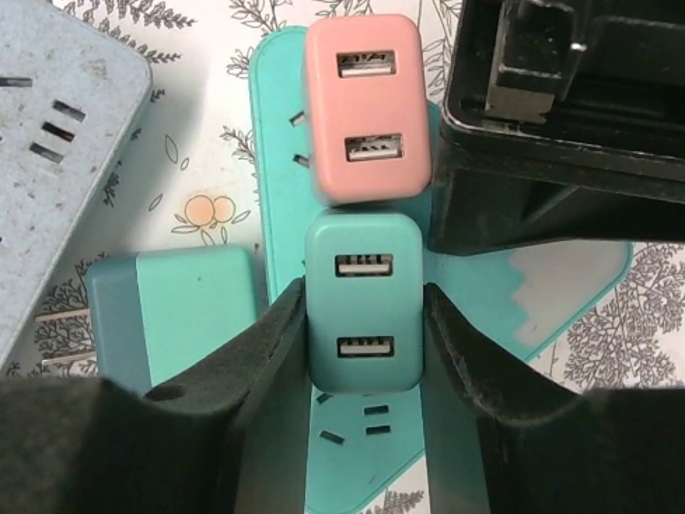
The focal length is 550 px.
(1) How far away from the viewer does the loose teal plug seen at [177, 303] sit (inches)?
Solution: 6.4 inches
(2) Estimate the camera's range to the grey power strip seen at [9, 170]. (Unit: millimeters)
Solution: 147 millimeters
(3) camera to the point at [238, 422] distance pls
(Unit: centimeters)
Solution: 4.7 centimeters
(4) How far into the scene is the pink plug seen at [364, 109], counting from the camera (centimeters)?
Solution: 11.5 centimeters
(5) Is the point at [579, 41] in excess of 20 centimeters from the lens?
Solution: No
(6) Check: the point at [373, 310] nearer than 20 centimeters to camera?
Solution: Yes
